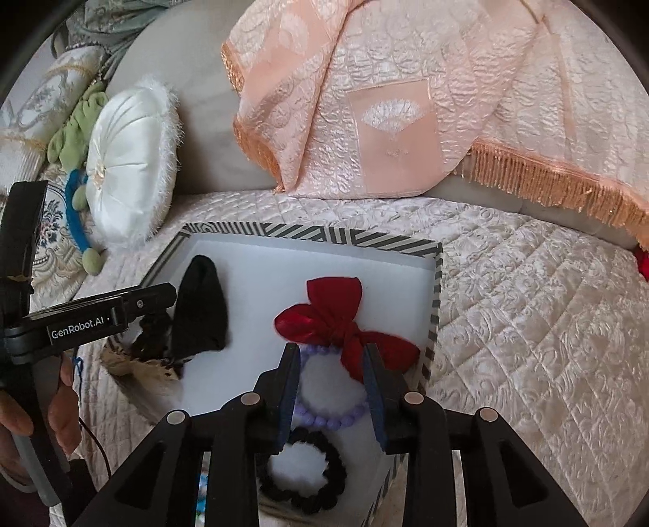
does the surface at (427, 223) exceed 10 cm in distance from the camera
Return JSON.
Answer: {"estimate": true}
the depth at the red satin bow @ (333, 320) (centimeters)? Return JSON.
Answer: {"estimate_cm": 18.3}
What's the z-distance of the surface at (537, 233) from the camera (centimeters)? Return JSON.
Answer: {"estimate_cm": 21.3}
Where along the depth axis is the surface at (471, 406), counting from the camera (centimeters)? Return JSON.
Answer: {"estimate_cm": 14.4}
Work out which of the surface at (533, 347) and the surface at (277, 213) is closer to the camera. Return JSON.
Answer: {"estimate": "surface at (533, 347)"}
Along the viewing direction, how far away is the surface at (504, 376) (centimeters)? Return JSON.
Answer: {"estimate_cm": 14.7}
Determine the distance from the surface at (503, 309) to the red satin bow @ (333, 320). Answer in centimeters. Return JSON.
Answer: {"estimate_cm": 14.9}
